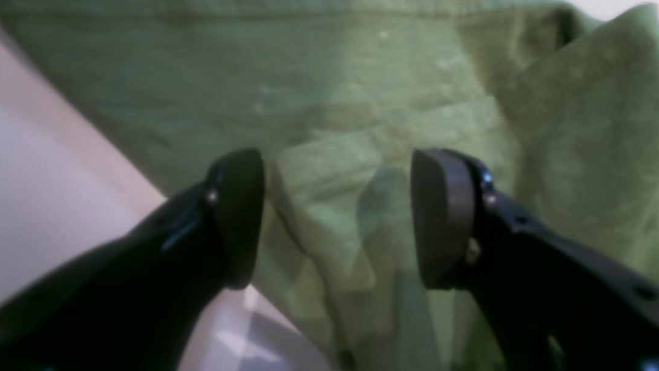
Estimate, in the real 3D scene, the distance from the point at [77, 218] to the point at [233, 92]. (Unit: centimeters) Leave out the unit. 8.4
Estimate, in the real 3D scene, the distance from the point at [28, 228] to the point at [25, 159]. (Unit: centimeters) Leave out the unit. 3.0
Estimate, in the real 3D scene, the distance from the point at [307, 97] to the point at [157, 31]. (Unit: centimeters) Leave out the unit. 6.6
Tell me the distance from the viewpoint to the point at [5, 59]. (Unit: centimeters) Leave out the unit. 15.0
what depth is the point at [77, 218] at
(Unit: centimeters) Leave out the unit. 14.0
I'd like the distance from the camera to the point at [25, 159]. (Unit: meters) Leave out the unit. 0.144
